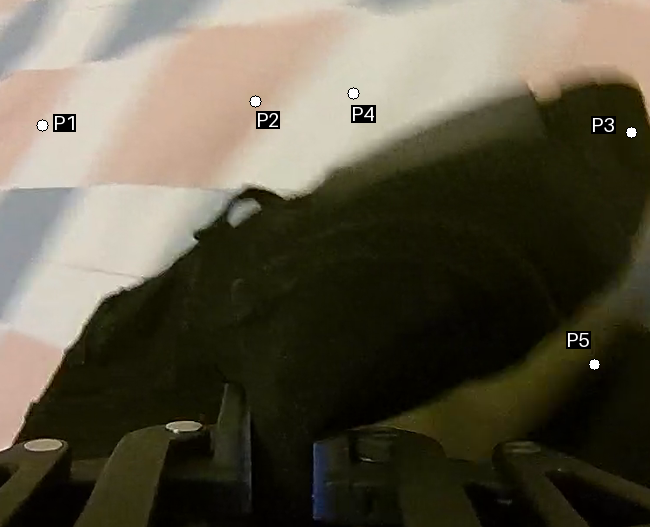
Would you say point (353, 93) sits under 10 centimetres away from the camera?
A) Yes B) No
B
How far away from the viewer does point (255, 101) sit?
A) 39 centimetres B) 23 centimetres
A
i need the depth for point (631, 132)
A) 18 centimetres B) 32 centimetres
A
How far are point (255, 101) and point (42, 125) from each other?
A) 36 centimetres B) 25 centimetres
B
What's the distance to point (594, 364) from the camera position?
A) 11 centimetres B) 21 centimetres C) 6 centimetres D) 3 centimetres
B
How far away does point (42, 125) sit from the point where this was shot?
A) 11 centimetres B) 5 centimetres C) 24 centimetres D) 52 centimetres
D
